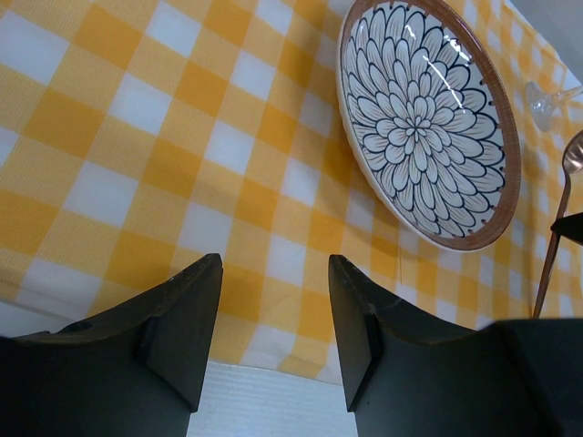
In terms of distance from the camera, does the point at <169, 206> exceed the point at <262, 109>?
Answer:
no
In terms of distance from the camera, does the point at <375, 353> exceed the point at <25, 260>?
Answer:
no
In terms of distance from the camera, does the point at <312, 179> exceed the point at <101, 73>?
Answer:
yes
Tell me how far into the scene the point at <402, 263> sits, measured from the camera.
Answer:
about 25.6 centimetres
